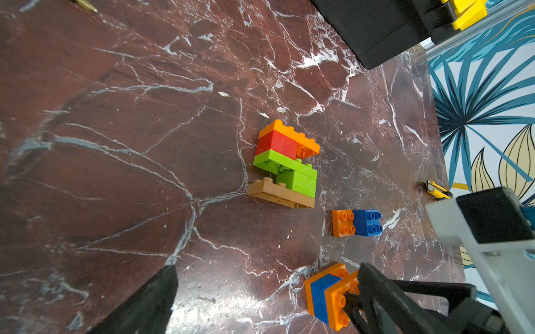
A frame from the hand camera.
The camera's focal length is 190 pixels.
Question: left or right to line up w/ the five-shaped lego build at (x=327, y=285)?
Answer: Right.

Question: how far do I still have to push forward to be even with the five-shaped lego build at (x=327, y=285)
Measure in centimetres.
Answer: 5.9 centimetres.

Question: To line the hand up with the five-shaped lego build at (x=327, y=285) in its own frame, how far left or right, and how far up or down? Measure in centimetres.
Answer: 6.4 centimetres right; 10.3 centimetres down.

